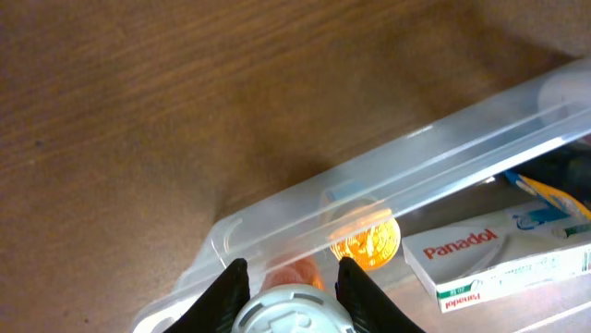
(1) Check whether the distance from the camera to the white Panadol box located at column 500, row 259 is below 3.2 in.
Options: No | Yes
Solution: No
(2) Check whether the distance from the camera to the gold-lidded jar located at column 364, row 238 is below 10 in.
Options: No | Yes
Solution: Yes
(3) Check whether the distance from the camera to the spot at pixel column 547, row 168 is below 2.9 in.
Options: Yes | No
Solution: No
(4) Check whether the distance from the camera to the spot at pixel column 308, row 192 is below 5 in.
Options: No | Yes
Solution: No
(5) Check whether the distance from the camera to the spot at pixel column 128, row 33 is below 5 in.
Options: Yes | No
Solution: No
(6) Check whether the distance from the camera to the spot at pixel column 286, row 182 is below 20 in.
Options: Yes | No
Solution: Yes
